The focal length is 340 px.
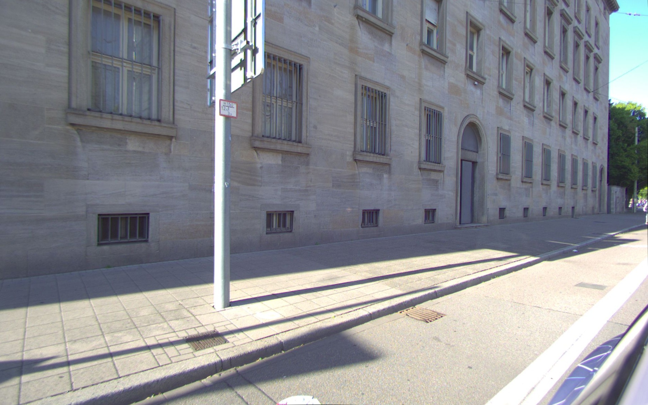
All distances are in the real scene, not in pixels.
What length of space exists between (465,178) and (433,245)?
6574 millimetres

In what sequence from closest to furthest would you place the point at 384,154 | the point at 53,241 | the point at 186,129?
the point at 53,241, the point at 186,129, the point at 384,154

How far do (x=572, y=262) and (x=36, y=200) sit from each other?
1103 centimetres

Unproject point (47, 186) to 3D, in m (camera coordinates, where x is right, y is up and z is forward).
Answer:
(-4.31, 0.18, 5.31)

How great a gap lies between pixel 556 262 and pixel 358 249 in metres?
4.89

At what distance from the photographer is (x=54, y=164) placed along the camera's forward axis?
537 centimetres

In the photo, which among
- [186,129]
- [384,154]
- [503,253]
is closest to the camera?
[186,129]

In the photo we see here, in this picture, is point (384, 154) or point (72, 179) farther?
point (384, 154)

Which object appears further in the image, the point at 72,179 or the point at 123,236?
the point at 123,236

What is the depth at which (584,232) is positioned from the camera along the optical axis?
564 inches

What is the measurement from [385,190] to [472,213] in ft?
21.3

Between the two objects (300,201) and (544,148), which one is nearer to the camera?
(300,201)

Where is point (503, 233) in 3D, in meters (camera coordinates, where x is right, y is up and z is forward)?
(6.94, -1.27, 12.67)

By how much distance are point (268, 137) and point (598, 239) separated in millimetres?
12870

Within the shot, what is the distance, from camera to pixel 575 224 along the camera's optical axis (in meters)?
17.3

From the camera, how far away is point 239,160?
24.4 ft

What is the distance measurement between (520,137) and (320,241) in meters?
14.8

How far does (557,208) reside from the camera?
2238 centimetres

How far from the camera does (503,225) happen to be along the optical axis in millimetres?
15537

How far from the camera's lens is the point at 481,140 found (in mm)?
15455

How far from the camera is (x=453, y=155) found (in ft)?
44.3

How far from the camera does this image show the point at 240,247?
7.47m

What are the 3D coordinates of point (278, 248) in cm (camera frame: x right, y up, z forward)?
(-98, -115, 794)
